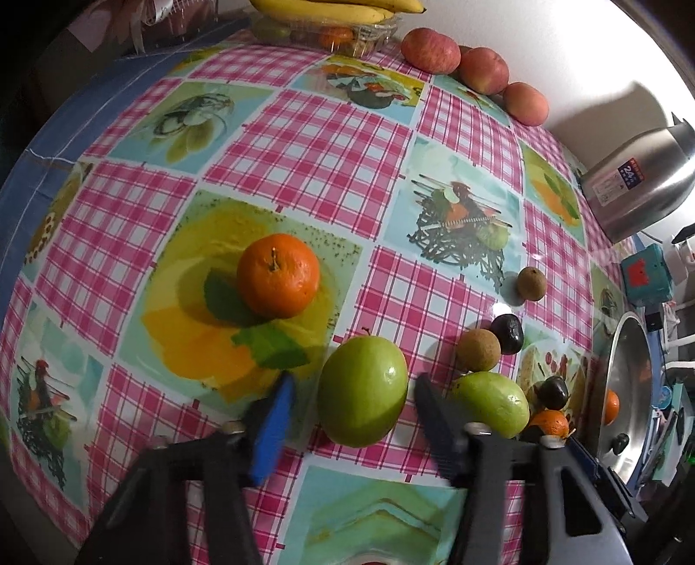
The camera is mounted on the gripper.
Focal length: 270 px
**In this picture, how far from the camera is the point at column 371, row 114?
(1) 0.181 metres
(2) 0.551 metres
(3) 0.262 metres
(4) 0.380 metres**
(1)

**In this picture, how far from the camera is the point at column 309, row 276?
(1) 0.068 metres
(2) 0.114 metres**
(2)

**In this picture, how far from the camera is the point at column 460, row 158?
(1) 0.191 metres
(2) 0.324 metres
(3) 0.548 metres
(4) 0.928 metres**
(1)

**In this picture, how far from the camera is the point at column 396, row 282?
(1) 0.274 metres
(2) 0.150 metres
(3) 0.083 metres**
(2)

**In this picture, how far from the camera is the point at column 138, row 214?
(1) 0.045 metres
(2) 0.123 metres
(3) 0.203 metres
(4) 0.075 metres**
(2)

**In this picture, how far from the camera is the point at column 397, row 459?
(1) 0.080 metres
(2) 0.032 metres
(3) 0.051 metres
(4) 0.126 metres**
(4)

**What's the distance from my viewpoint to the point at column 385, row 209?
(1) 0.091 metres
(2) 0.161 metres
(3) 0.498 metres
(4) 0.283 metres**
(2)

